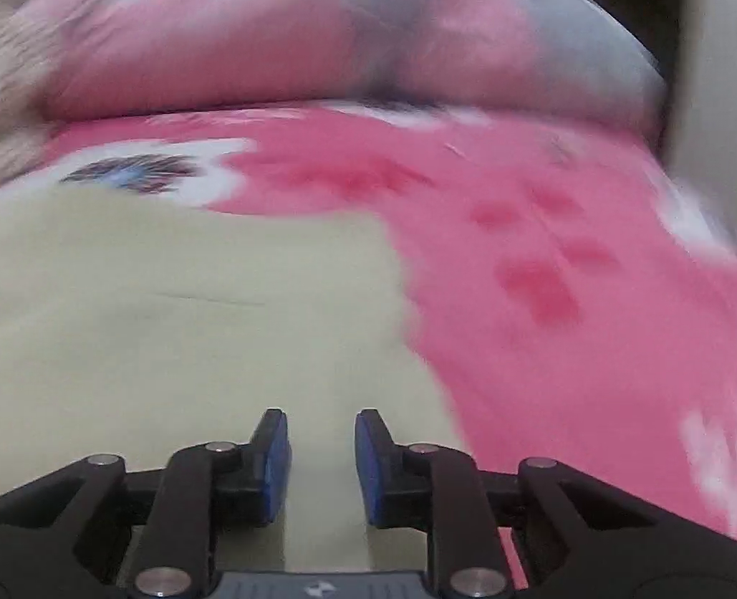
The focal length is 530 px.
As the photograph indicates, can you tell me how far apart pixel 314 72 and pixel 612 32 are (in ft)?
1.517

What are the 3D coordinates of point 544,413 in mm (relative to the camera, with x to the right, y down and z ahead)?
(76, 48, 217)

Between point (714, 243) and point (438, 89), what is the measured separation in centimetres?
44.2

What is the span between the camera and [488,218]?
1.310 ft

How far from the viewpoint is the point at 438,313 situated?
289mm

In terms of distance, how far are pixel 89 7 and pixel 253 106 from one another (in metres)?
0.255

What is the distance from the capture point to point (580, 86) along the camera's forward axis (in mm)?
693

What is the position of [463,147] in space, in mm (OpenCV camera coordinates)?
(101, -157, 540)

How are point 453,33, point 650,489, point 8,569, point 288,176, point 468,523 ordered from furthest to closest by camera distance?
1. point 453,33
2. point 288,176
3. point 650,489
4. point 468,523
5. point 8,569

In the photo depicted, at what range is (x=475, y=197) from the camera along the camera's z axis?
434 mm

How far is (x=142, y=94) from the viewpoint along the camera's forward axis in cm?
57.3

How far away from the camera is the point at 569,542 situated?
63 mm

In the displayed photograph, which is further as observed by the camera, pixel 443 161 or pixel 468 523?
pixel 443 161

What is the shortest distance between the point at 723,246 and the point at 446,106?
448mm

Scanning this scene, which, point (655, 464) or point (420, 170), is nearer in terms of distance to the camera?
point (655, 464)

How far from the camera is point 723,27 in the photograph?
3.991 feet

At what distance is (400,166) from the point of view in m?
0.487

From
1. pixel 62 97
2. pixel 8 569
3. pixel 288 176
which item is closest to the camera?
pixel 8 569

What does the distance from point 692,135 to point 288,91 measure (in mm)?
1491

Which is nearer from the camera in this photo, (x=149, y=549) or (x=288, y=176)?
(x=149, y=549)

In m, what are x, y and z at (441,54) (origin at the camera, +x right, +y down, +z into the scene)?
(0.104, -0.329, 0.667)

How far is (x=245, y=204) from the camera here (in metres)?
0.413

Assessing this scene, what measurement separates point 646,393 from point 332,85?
569 millimetres
